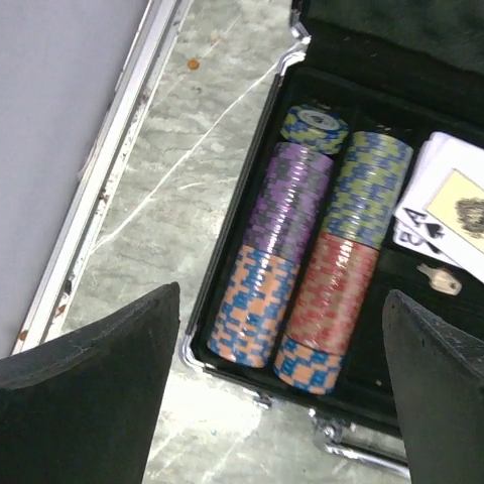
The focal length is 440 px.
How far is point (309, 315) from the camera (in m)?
0.26
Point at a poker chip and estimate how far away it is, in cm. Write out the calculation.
Position in the image: (316, 128)
Edges: (286, 118), (345, 139)
Size in pixels = sqrt((345 - 286)^2 + (139 - 118)^2) = 63 px
Actual size: about 3.9 cm
Depth = focal length * actual size / size in pixels = 440 * 3.9 / 63 = 27.2 cm
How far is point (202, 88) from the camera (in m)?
0.31
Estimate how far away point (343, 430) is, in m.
0.30
